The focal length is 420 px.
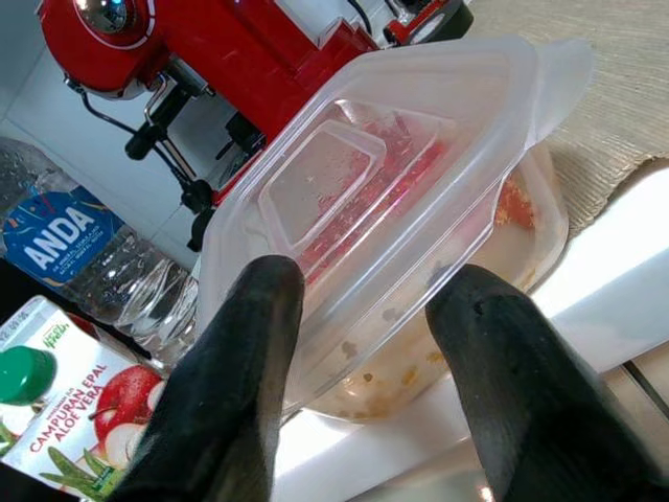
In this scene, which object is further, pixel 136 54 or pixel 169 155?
pixel 169 155

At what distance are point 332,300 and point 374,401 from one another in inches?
1.74

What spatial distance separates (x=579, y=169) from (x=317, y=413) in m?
0.122

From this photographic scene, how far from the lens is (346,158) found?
0.617 feet

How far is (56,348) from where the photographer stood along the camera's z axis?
0.724ft

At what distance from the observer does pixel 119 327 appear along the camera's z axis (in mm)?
258

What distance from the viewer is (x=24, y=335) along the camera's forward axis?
0.222 metres

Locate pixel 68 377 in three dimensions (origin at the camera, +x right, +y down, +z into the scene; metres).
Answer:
(-0.134, 0.067, 0.214)

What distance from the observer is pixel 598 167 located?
126 millimetres

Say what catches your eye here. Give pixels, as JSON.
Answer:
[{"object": "container", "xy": [387, 230]}]

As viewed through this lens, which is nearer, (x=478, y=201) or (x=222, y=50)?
(x=478, y=201)

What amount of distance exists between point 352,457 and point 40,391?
163mm

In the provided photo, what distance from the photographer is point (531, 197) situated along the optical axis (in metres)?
0.118

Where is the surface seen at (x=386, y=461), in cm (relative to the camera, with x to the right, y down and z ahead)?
(1.8, 7.3, 14.3)

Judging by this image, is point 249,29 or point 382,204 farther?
point 249,29

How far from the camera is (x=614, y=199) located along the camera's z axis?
0.118 m

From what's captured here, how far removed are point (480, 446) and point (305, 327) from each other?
0.151 ft

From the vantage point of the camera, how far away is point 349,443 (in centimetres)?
14.3
